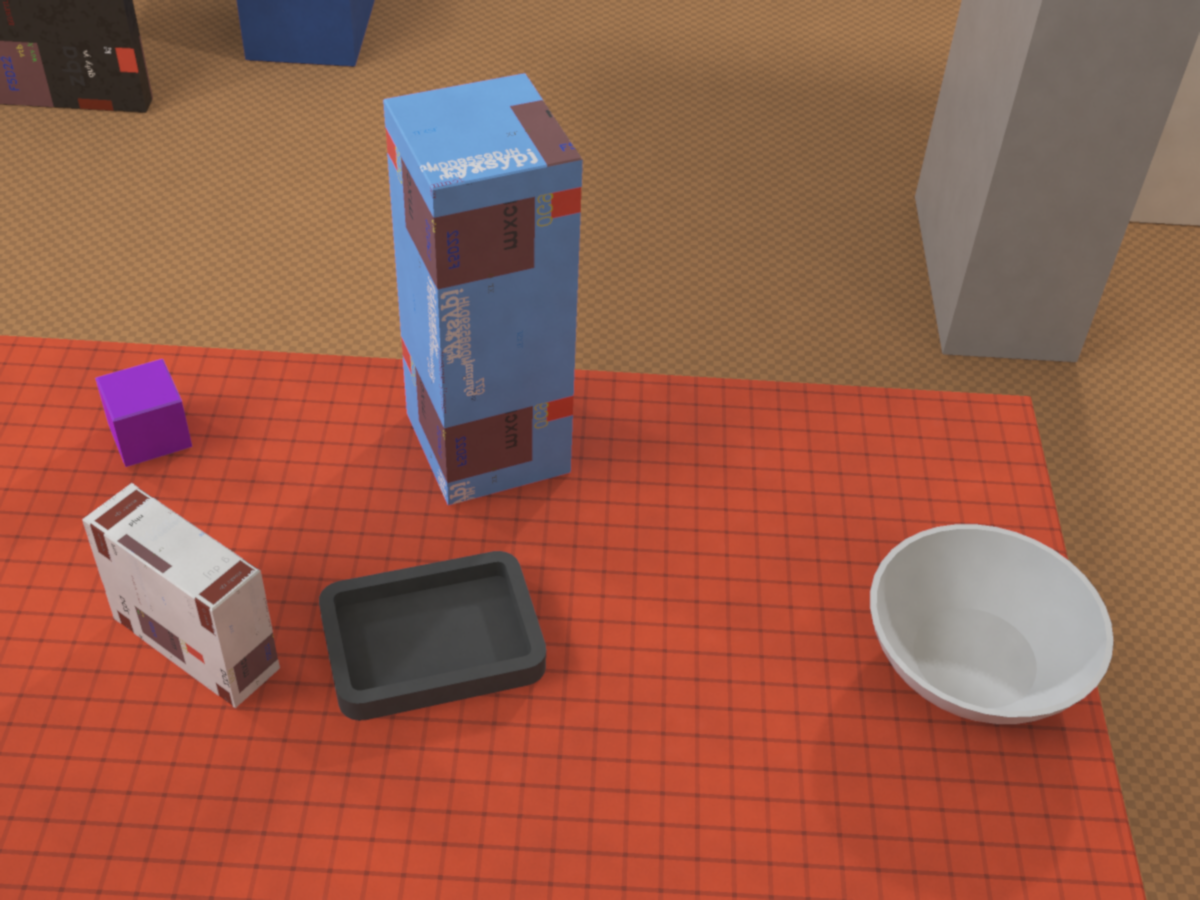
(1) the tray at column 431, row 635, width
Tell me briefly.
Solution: Probably around 3.9 inches.
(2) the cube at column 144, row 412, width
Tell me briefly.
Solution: Probably around 1.5 inches.
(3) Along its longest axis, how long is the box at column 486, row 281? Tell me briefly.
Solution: 8.5 inches or so.
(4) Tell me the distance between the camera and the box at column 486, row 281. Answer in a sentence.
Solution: The depth is 26.9 inches.
